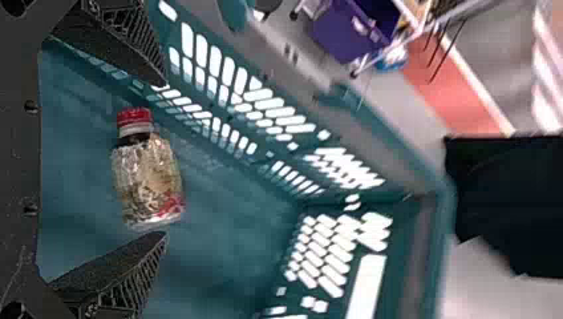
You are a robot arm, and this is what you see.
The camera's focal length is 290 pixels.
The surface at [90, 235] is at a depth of 0.312 m.
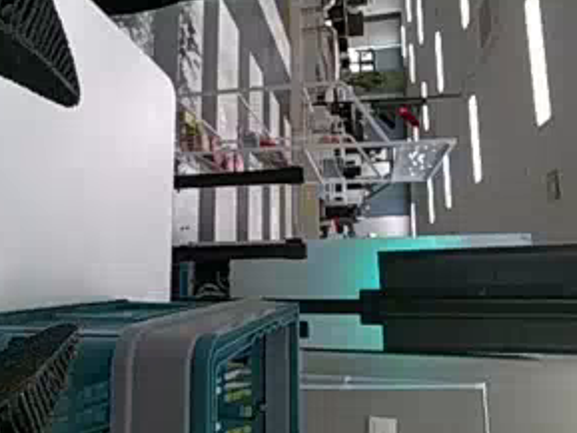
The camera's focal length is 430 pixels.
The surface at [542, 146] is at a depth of 4.248 m.
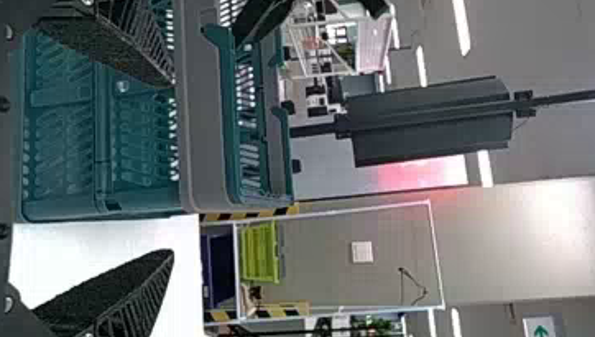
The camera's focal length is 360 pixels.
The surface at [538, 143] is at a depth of 3.651 m.
